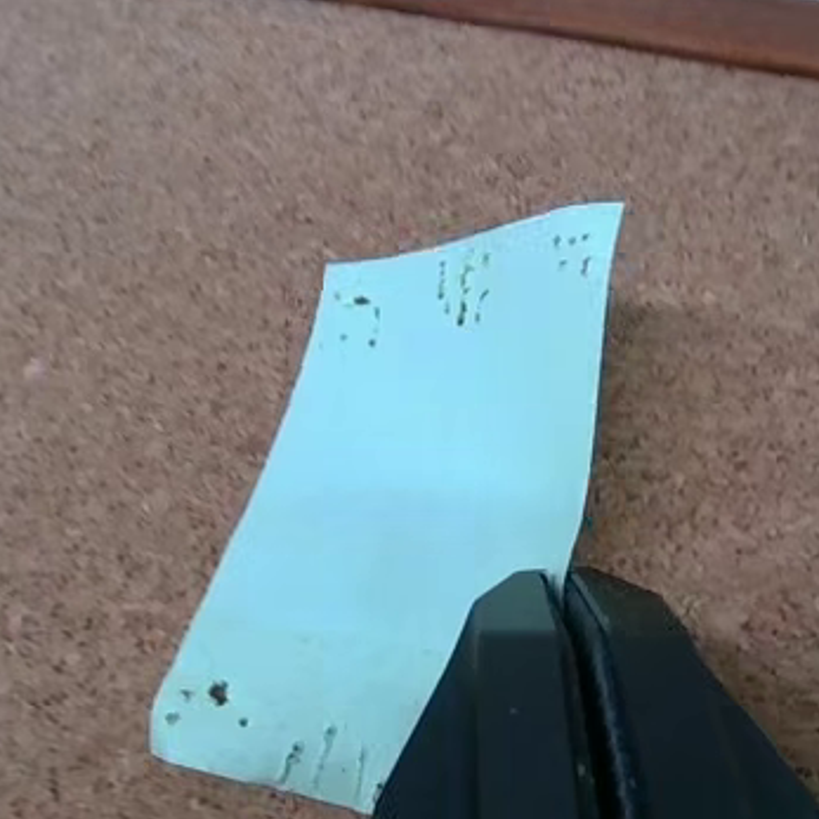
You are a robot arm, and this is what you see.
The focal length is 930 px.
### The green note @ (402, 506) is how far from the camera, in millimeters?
116

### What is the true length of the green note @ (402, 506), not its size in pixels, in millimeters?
80

